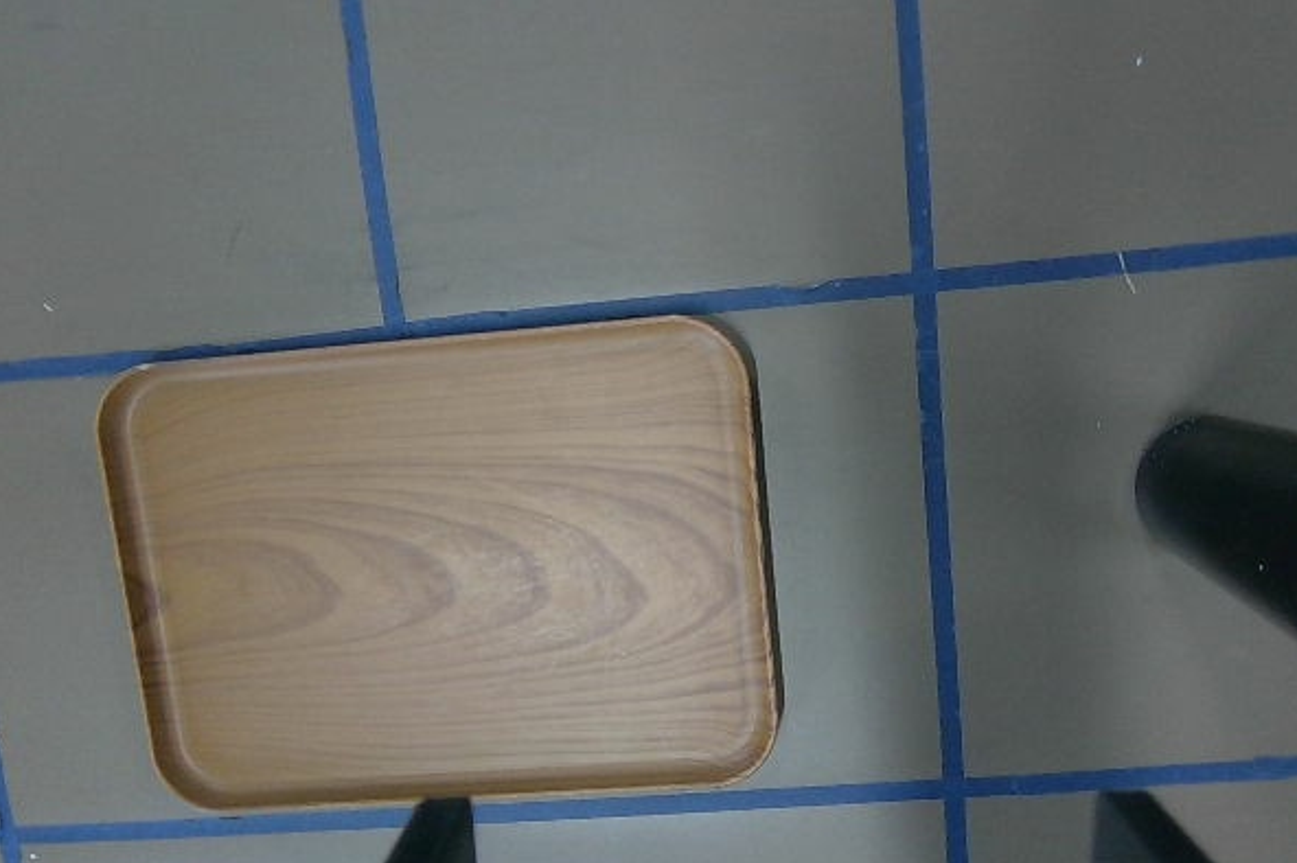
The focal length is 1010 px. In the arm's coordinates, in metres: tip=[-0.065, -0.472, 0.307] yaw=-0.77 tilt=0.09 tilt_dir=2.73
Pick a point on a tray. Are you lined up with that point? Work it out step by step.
Tray: at (441, 566)
Where the gripper would land: (780, 485)
Gap right in the picture ≈ -0.163 m
Gap up in the picture ≈ -0.039 m
Picture right, in the arm's axes = (cos(yaw), sin(yaw)) = (cos(-0.77), sin(-0.77)) = (0.718, -0.696)
Picture up, in the arm's axes = (-sin(yaw), cos(yaw)) = (0.696, 0.718)
Move = gap right * picture right + gap up * picture up = -0.163 * (0.718, -0.696) + (-0.039) * (0.696, 0.718) = (-0.144, 0.085) m
Target = tip + move = (-0.065, -0.472) + (-0.144, 0.085) = (-0.209, -0.387) m
Length of the move = sqrt((-0.144)^2 + 0.085^2) = 0.167 m
Lined up (within 0.02 m)? 0.167 >= 0.02, so no
